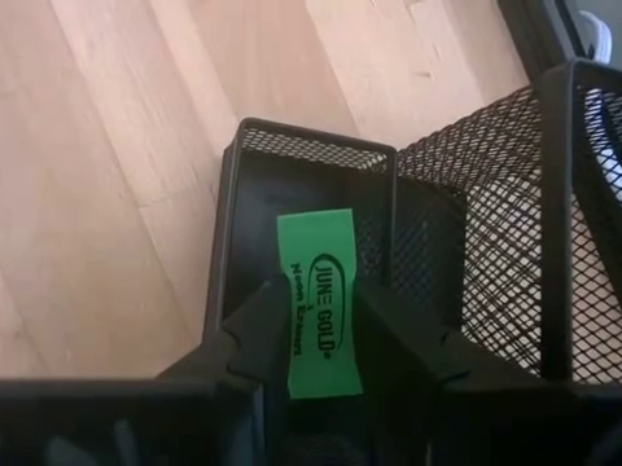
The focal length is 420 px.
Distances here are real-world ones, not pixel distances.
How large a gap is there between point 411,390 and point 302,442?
0.076 meters

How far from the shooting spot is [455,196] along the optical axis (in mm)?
178

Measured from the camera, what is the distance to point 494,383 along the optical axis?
5.9 centimetres

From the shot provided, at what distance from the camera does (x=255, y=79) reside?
165 mm

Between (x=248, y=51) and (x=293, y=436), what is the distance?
0.142 metres

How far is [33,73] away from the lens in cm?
13.7

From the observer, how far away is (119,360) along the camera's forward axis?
14.0cm

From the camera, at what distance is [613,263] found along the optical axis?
21.3 centimetres

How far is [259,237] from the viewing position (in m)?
0.154

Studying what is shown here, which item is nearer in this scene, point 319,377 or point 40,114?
point 319,377

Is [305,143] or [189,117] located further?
[189,117]

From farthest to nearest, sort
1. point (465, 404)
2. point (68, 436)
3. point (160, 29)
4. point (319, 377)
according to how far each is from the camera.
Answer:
point (160, 29), point (319, 377), point (465, 404), point (68, 436)

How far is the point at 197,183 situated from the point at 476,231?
0.109 metres

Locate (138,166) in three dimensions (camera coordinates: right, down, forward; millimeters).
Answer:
(-62, -24, 147)

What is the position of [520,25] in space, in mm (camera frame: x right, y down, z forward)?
(100, -99, 206)

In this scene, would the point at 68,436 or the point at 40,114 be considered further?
the point at 40,114

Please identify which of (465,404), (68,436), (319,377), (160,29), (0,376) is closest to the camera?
(68,436)

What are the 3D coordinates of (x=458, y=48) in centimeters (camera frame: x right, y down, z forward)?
(6.8, -8.6, 19.9)

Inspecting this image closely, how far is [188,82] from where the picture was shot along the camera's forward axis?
0.510ft

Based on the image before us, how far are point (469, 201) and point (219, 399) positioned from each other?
159mm

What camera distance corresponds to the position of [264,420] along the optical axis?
64 millimetres

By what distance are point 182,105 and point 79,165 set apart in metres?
0.042

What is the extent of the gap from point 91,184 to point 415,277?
0.407 ft
